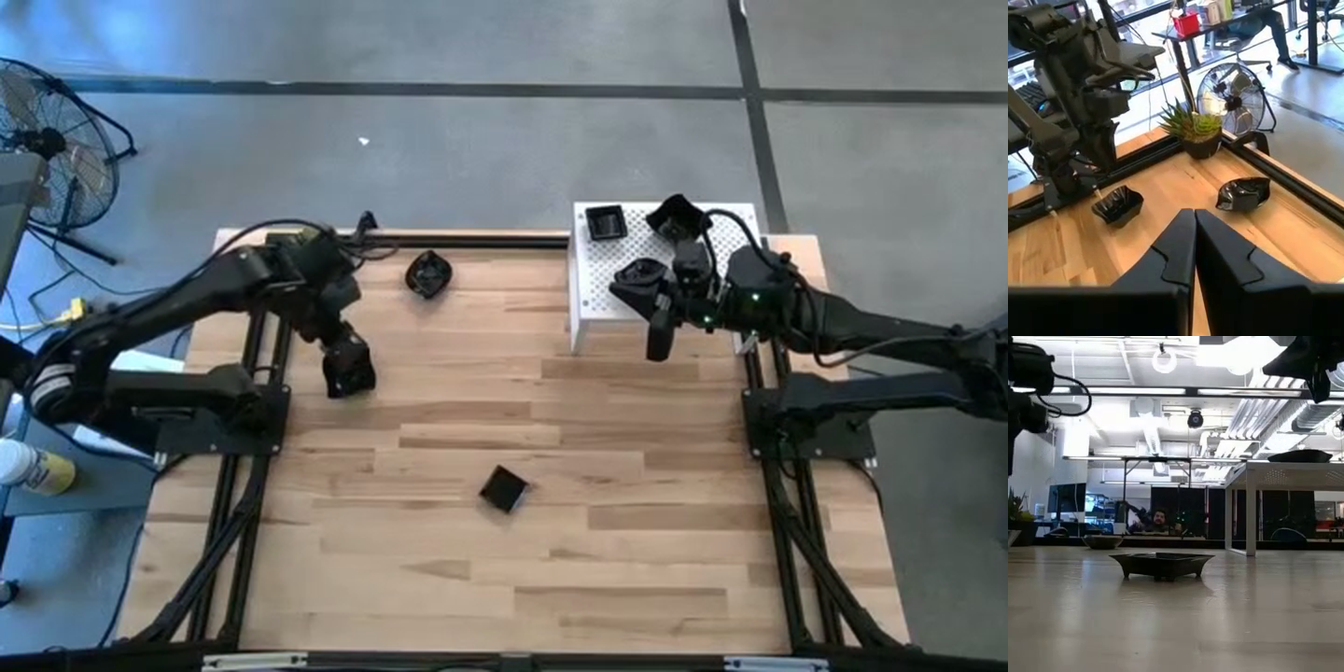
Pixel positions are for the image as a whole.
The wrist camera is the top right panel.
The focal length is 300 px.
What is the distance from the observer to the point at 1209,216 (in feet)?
0.319

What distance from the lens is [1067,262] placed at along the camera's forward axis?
53.8 cm

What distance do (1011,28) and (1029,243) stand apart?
0.406 meters

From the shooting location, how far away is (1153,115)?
10.247ft

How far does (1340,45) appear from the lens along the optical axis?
11.200ft

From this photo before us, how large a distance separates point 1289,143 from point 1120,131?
5.371 ft

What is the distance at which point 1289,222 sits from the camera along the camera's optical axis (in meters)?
0.483

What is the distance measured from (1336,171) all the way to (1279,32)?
184.2cm

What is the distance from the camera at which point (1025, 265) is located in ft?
1.843

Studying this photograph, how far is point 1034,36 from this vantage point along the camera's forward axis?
0.421 m

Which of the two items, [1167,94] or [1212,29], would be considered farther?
[1167,94]

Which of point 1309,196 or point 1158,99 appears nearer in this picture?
point 1309,196

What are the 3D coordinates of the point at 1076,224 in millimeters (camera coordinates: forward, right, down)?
(622, -207, 117)

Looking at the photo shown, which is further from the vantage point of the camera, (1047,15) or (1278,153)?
(1278,153)

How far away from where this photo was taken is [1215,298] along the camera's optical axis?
0.251 ft

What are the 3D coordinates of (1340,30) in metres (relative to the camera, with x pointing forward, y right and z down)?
(3.704, 2.004, -1.679)

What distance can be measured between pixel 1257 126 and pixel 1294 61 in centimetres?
155.2
